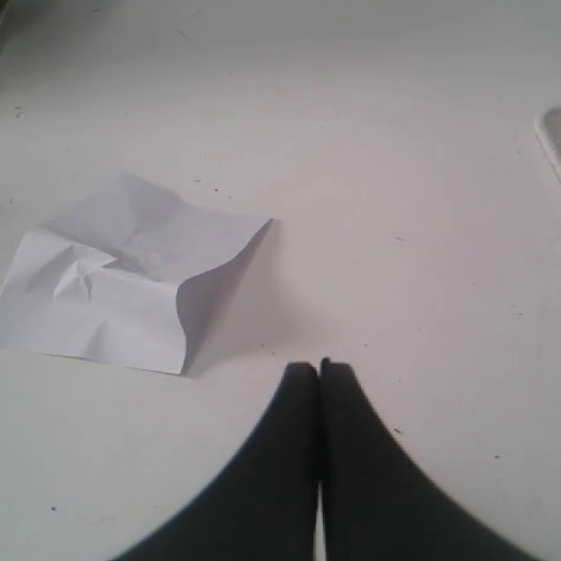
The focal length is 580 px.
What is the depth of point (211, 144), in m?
0.418
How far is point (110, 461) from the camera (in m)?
0.249
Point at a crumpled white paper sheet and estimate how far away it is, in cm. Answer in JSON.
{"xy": [124, 269], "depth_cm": 29.4}
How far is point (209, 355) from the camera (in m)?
0.286
